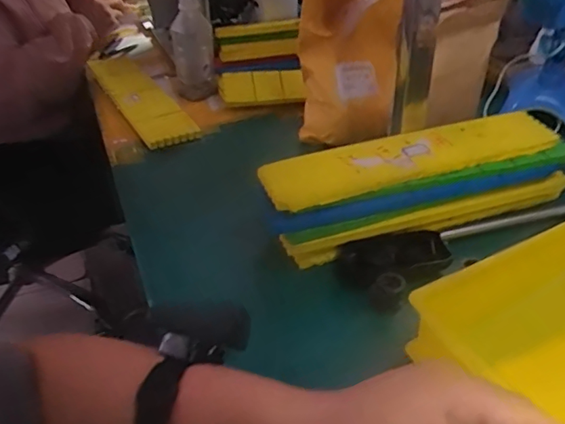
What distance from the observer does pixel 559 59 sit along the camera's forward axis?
759 millimetres

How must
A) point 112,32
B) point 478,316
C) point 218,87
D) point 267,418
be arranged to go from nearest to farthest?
point 267,418, point 478,316, point 218,87, point 112,32

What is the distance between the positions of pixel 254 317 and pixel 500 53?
0.65 m

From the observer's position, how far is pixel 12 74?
0.95 metres

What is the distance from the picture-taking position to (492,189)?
0.61m

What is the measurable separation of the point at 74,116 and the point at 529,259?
2.674 ft

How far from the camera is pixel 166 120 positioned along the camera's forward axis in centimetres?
78.5

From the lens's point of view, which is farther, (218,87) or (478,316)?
(218,87)

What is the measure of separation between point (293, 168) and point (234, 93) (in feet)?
1.16

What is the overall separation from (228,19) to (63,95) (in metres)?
0.34

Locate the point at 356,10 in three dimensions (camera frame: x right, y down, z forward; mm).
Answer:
(99, -269, 721)

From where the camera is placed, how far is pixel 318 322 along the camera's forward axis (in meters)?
0.56

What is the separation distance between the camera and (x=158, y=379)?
1.140ft

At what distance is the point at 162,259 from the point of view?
0.61m

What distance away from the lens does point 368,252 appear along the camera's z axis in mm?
585

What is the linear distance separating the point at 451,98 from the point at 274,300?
0.34 metres

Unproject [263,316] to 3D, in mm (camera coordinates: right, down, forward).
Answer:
(-21, 113, 580)

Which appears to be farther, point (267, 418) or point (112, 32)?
point (112, 32)

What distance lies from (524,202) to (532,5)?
0.27 m

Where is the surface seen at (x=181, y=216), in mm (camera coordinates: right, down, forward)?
(-123, 5, 650)

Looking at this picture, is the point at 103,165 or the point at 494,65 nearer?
the point at 494,65

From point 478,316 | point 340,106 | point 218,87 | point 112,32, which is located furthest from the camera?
point 112,32

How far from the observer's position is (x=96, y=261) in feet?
5.49
